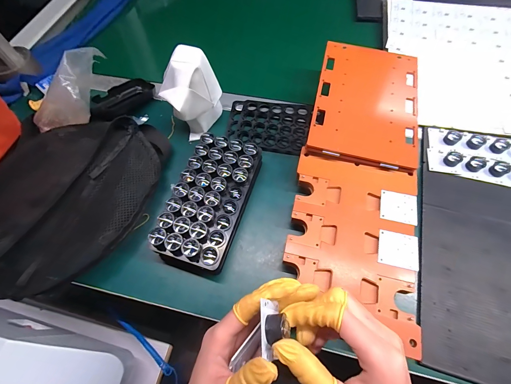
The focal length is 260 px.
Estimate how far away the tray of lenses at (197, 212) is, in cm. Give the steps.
Edge pixels: (226, 137), (176, 266)
True size ≈ 20.0 cm
Size in the image = √((226 − 176)² + (266 − 137)²) = 138 px
Depth = focal length × true size ÷ size in the image = 260 × 20.0 ÷ 138 = 37.7 cm
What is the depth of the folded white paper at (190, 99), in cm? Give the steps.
Edge pixels: (171, 55), (217, 120)
True size ≈ 12.9 cm
Size in the image = √((217 − 171)² + (120 − 55)²) = 80 px
Depth = focal length × true size ÷ size in the image = 260 × 12.9 ÷ 80 = 41.9 cm
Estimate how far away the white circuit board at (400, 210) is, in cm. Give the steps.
Edge pixels: (379, 207), (417, 207)
True size ≈ 5.2 cm
Size in the image = 417 − 379 = 38 px
Depth = focal length × true size ÷ size in the image = 260 × 5.2 ÷ 38 = 35.6 cm
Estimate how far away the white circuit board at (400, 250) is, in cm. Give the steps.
Edge pixels: (380, 230), (418, 271)
True size ≈ 7.1 cm
Size in the image = √((418 − 380)² + (271 − 230)²) = 56 px
Depth = focal length × true size ÷ size in the image = 260 × 7.1 ÷ 56 = 33.0 cm
